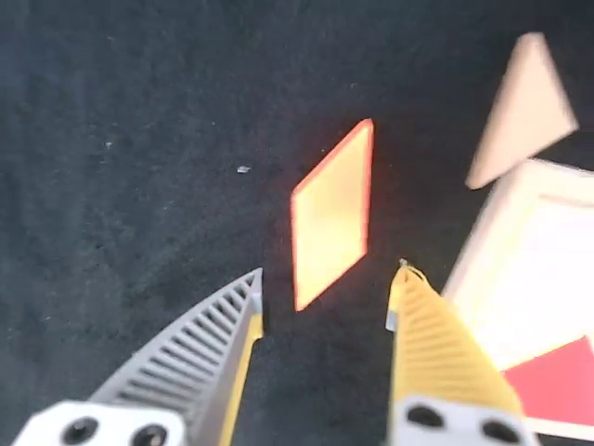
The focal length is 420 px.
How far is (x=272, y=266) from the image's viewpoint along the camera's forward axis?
156 millimetres

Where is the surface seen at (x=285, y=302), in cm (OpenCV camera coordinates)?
(-0.1, 3.3, 16.3)

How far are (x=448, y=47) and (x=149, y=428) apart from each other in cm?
12.2

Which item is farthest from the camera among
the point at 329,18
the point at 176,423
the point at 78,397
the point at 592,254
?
the point at 78,397

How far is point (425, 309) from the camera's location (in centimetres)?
11.0

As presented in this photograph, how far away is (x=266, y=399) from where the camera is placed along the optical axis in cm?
18.6

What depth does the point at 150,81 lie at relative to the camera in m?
0.127

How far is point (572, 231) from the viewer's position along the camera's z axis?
0.151m

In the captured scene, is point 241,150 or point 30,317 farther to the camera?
point 30,317

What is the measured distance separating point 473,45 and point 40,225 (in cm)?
15.2

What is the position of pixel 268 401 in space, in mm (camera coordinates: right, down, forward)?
(-8, 81, 187)

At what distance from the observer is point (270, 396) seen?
0.185 m

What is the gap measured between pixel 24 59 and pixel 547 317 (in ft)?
0.670

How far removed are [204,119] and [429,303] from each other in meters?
0.085

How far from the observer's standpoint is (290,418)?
0.631 feet

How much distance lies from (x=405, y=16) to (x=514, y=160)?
6.0cm

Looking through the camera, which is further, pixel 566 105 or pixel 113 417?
pixel 566 105

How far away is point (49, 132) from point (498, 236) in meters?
0.155

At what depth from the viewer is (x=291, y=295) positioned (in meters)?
0.162

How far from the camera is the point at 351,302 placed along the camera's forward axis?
163mm

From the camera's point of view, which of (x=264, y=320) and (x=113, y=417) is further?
(x=264, y=320)

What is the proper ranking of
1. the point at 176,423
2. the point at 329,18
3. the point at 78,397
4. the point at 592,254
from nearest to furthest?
1. the point at 176,423
2. the point at 329,18
3. the point at 592,254
4. the point at 78,397

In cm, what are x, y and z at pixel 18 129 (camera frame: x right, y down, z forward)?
(-8.4, -2.8, 13.3)
